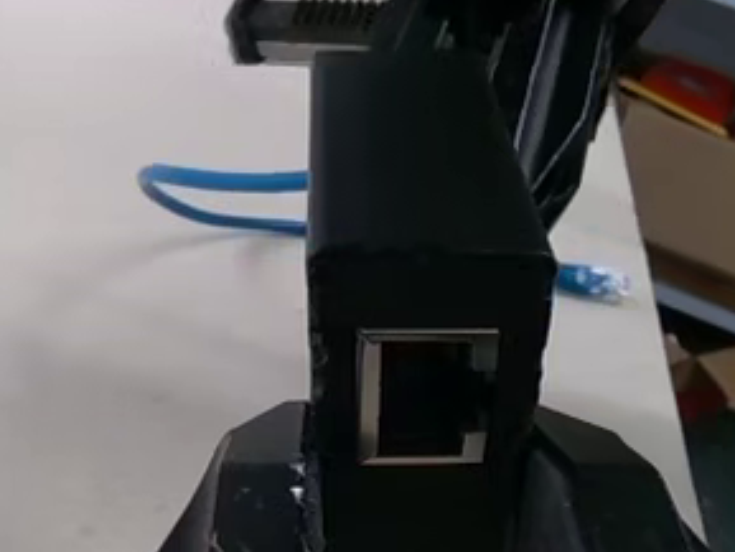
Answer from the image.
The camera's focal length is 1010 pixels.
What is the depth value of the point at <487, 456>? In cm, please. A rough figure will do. 9
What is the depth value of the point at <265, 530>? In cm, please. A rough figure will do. 7
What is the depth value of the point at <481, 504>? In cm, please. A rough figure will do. 9
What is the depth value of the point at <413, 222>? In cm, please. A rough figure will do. 9
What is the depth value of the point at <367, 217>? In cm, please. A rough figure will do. 9
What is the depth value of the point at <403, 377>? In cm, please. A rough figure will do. 9
